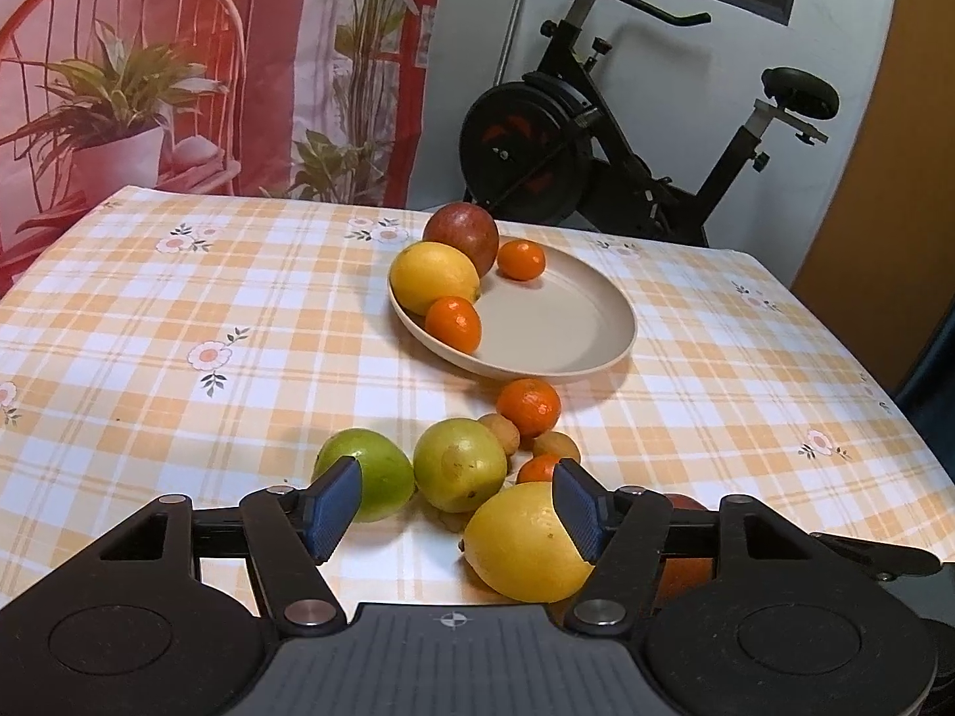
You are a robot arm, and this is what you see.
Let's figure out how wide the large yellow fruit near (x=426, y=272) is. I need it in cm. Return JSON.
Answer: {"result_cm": 5.9}
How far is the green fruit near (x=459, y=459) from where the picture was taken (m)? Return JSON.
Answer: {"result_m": 0.222}
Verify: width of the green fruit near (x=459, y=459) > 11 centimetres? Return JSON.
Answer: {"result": false}
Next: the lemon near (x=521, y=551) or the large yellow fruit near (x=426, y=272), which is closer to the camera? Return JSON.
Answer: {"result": "lemon"}
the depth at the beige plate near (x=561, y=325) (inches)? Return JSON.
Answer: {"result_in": 15.2}
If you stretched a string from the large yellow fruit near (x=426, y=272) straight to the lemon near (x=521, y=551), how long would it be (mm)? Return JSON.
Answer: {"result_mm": 204}
